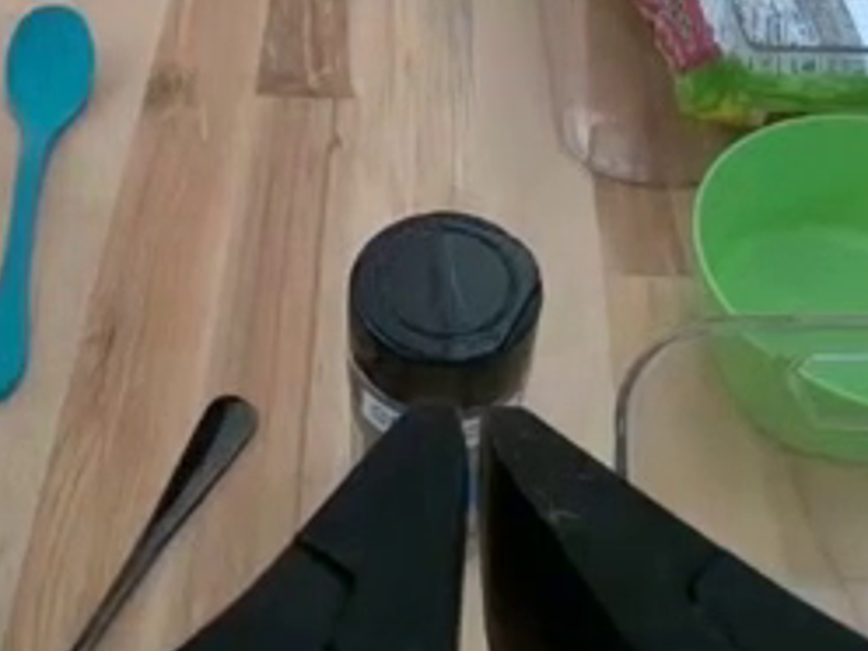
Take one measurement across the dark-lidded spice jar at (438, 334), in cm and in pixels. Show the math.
True size ≈ 4.1 cm
Opposite edges: (351, 334), (533, 334)
Size in pixels = 533 - 351 = 182 px
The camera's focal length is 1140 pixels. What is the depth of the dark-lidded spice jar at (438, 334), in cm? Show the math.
Distance = focal length × true size / size in pixels = 1140 × 4.1 / 182 = 25.7 cm
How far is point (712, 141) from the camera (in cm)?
42.1
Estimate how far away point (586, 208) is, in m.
0.419
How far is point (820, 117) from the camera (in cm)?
37.9
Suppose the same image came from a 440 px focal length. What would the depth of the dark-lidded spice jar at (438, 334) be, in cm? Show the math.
Distance = focal length × true size / size in pixels = 440 × 4.1 / 182 = 9.9 cm
